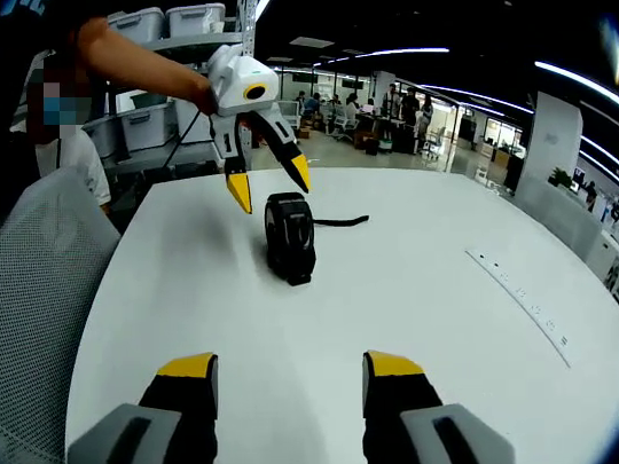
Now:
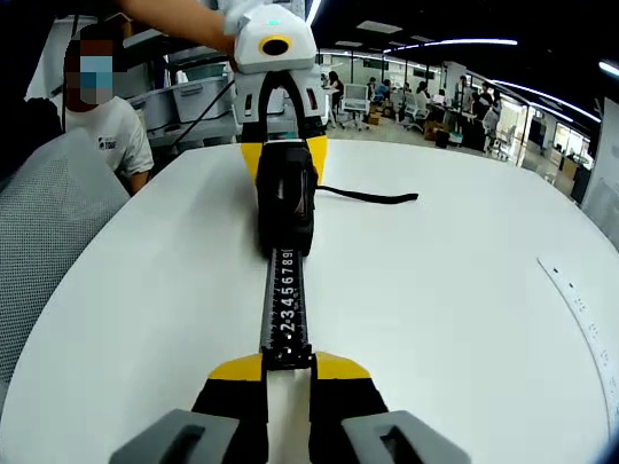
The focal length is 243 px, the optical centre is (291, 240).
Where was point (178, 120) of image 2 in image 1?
[125, 149]
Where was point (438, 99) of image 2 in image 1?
[367, 108]
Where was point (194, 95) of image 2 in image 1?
[142, 123]
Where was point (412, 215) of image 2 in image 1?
[367, 233]
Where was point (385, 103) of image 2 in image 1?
[315, 116]
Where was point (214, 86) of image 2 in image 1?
[161, 114]
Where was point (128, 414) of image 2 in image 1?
[223, 410]
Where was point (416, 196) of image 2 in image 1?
[367, 217]
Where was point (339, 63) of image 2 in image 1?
hidden
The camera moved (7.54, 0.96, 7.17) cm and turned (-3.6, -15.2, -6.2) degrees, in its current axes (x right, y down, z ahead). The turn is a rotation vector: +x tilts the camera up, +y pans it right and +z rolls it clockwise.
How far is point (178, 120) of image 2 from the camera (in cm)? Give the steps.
Same point in image 1: (125, 149)
Lens distortion: too large to triangulate
Estimated depth ≈ 120.7 cm
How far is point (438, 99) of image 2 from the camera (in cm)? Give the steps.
Same point in image 1: (367, 108)
Lens distortion: too large to triangulate
Estimated depth ≈ 375.0 cm
